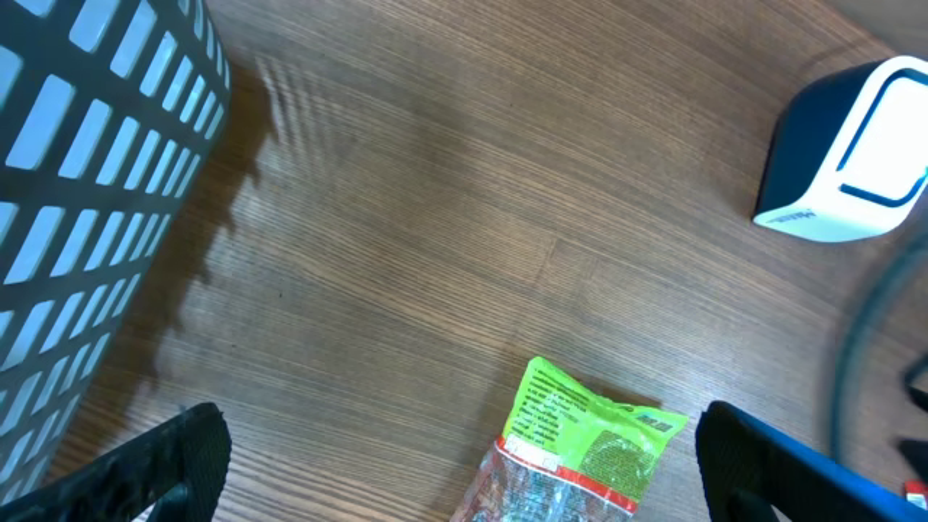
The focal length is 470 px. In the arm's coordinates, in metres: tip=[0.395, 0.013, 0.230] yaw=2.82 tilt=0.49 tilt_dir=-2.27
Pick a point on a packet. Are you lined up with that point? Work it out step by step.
Packet: pixel (569, 464)
Going straight down, the gripper lands at: (397, 308)
Gap right in the picture ≈ 0.122 m
Gap up in the picture ≈ -0.112 m
Picture right, in the arm's axes = (cos(yaw), sin(yaw)) = (cos(2.82), sin(2.82)) = (-0.949, 0.316)
Picture up, in the arm's axes = (-sin(yaw), cos(yaw)) = (-0.316, -0.949)
Move = gap right * picture right + gap up * picture up = 0.122 * (-0.949, 0.316) + (-0.112) * (-0.316, -0.949) = (-0.080, 0.145) m
New position = tip + move = (0.395, 0.013) + (-0.080, 0.145) = (0.315, 0.158) m
Distance to move = sqrt((-0.080)^2 + 0.145^2) = 0.166 m
Lined up (within 0.02 m)? 0.166 >= 0.02, so no
